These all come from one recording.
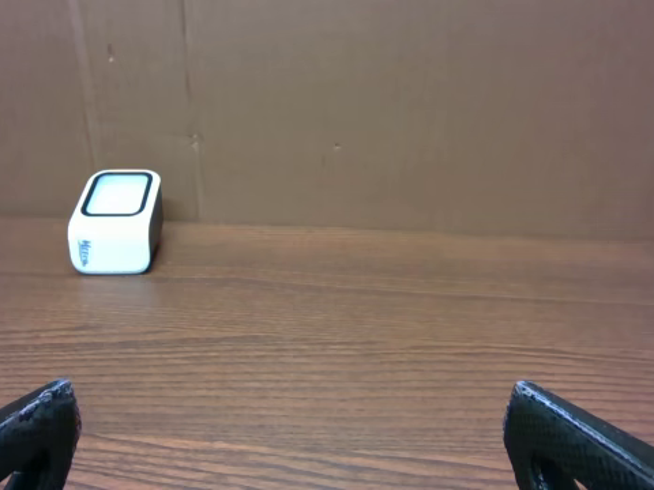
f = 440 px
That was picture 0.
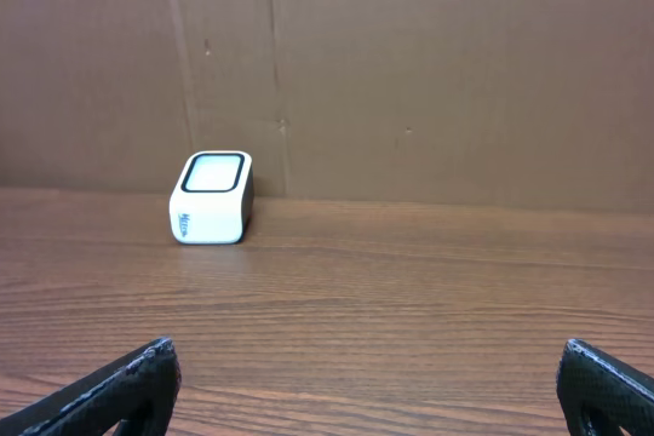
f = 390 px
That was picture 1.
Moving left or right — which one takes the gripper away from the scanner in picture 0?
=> right
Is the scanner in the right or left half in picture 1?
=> left
